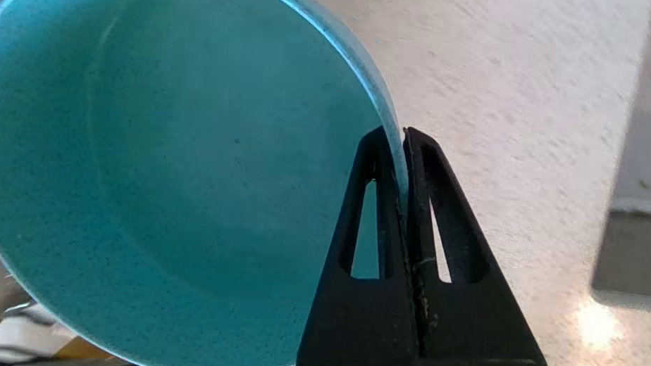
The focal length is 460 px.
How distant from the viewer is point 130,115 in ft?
0.509

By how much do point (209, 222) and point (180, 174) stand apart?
0.78 inches

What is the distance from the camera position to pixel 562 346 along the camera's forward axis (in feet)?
1.217

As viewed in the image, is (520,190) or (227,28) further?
(520,190)

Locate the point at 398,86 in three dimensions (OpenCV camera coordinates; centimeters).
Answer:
(5.5, -7.4, 34.0)

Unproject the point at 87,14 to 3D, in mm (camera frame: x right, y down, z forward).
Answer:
(-66, -47, 128)

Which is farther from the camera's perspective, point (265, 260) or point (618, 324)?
point (618, 324)

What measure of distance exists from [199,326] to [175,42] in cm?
8.9

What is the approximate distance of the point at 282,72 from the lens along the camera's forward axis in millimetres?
143

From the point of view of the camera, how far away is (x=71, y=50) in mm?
134

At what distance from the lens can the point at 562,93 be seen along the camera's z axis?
316mm

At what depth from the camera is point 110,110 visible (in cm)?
15.3

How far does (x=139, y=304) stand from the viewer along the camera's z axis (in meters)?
0.145

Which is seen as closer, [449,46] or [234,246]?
[234,246]

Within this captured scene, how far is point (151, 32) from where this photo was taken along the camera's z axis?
0.464ft

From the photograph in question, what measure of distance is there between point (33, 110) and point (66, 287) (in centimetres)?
5.2

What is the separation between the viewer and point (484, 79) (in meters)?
0.325

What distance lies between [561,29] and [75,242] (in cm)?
31.6

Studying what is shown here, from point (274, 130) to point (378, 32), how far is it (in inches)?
8.34

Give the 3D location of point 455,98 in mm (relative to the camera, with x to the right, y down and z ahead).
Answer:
(98, -64, 334)

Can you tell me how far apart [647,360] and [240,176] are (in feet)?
1.256
